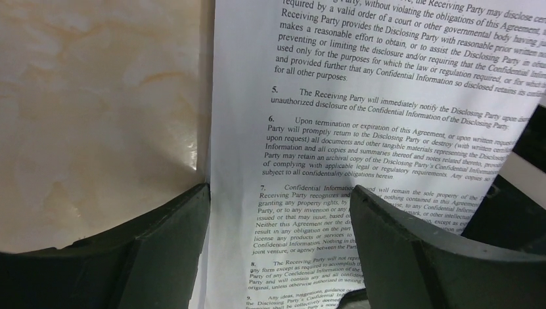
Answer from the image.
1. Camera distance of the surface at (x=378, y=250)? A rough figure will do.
10 cm
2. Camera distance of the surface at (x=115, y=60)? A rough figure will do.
10 cm
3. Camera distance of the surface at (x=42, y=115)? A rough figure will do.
9 cm
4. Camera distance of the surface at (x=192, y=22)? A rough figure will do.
11 cm
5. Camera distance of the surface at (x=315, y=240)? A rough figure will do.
16 cm
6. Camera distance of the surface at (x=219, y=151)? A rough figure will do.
13 cm
